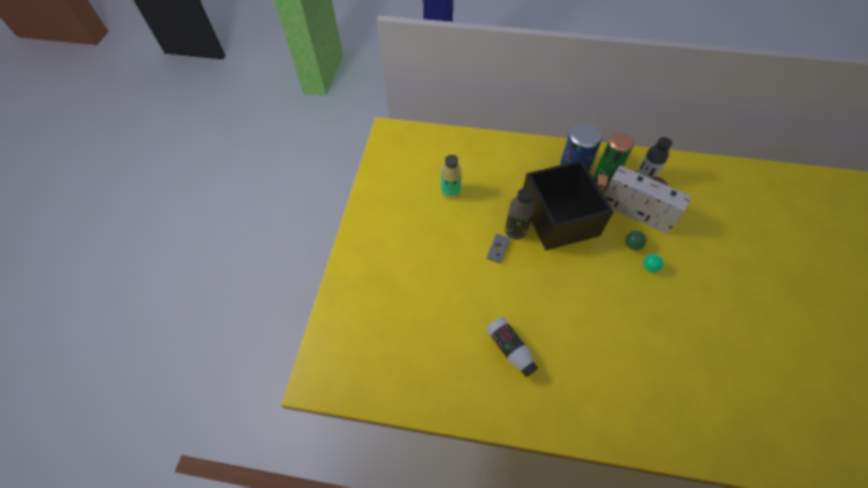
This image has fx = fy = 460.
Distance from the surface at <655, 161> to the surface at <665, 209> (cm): 13
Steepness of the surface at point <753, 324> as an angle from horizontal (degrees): 0
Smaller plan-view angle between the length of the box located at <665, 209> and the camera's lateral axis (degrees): 33
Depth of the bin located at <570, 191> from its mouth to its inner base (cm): 9
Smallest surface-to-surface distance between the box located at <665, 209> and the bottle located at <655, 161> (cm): 6
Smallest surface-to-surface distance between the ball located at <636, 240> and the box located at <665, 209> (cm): 5
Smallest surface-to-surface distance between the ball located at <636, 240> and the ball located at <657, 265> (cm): 2
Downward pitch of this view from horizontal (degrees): 59
